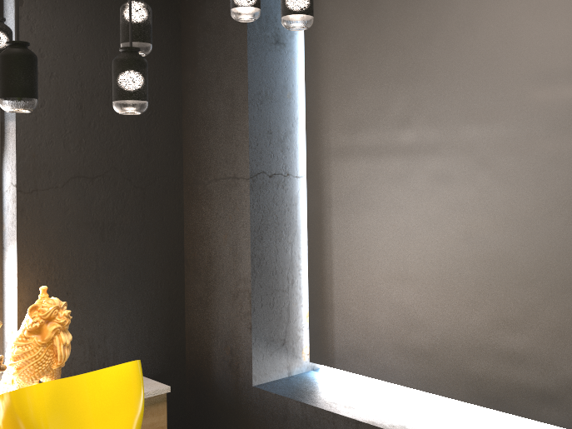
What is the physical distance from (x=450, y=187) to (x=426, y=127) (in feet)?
1.12

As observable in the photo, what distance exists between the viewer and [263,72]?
14.3 feet

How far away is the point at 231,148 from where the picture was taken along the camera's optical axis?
442cm

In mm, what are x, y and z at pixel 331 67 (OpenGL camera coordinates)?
(274, 881, -4352)

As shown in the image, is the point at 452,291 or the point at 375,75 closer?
the point at 452,291

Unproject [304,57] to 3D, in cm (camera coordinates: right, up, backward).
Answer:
(12, 98, -457)

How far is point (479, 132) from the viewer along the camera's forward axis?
3.63 meters

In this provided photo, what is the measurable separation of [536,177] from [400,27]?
44.7 inches

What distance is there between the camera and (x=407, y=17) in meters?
3.91

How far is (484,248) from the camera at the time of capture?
3655mm

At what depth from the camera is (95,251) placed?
4410 mm

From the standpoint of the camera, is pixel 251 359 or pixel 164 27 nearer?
pixel 251 359

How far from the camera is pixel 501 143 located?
3.54 meters

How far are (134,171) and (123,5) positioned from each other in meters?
1.88

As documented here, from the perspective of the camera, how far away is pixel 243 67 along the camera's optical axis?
4.30 meters

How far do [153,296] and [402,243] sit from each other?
1.65 metres

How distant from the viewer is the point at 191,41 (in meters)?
4.67

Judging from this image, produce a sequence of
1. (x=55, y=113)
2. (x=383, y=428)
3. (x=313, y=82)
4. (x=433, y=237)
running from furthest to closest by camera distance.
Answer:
(x=313, y=82)
(x=55, y=113)
(x=433, y=237)
(x=383, y=428)

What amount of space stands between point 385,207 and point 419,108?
0.59 meters

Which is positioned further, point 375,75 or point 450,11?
point 375,75

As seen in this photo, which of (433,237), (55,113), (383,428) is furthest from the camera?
(55,113)

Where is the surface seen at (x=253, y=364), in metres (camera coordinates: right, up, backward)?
(-0.19, -0.87, -4.38)

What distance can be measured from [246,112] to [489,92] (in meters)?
1.42
